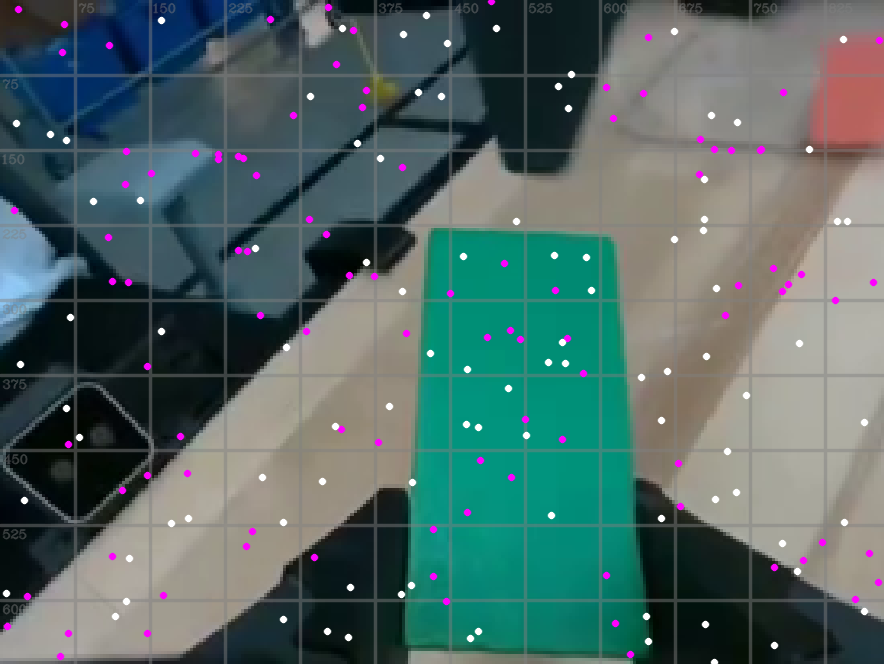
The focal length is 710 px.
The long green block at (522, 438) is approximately 0.03 m in width.
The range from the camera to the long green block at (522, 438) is 0.10 m.
